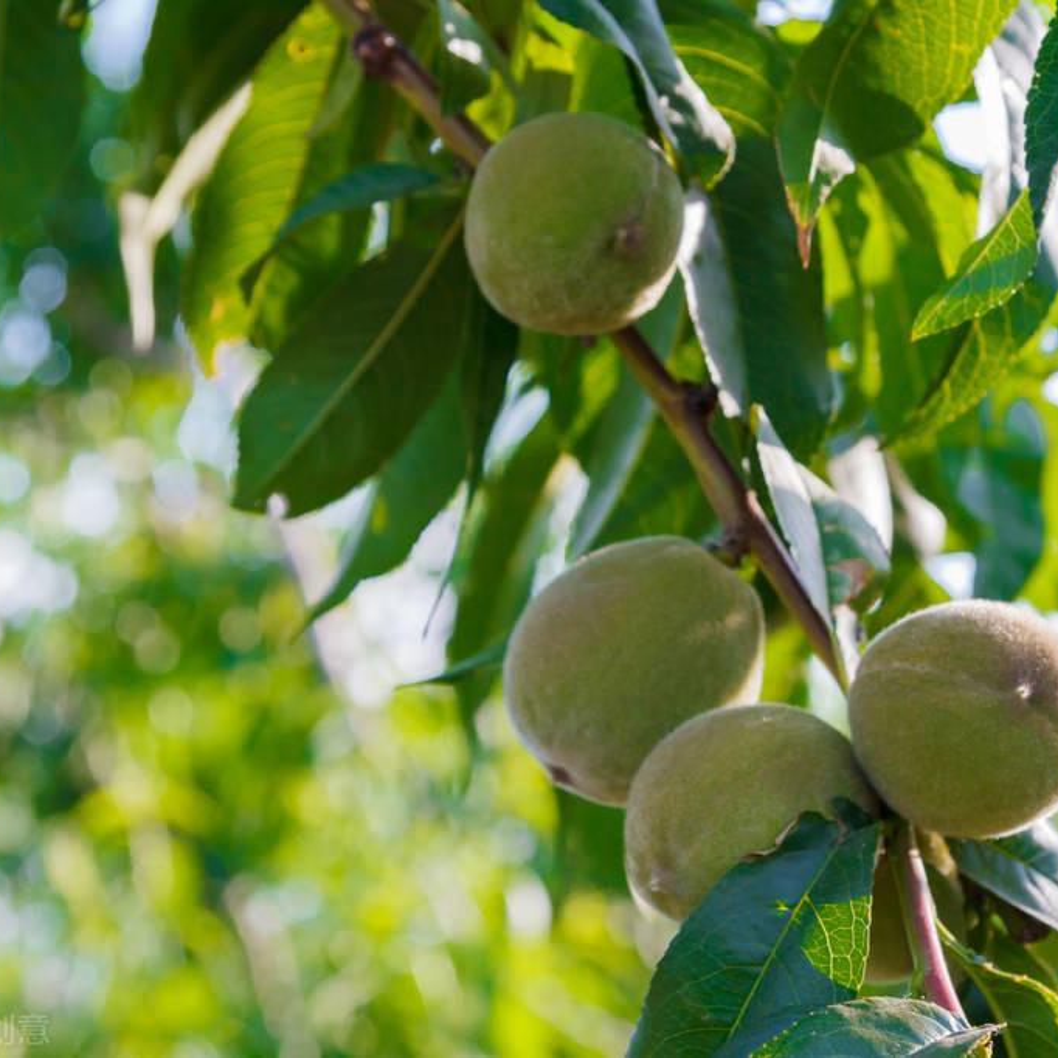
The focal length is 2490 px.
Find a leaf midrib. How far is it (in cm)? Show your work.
Location: (365, 360)
Opposite edges: (262, 494), (459, 214)
Size in pixels = sqrt((459 - 262)**2 + (494 - 214)**2) = 342 px
Physical size ~ 7.2 cm
Depth = focal length * physical size / size in pixels = 2490 * 7.2 / 342 = 52.4 cm
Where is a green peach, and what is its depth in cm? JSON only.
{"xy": [973, 719], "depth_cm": 42.0}
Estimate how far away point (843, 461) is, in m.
0.53
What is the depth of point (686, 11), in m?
0.48
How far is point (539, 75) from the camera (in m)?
0.51
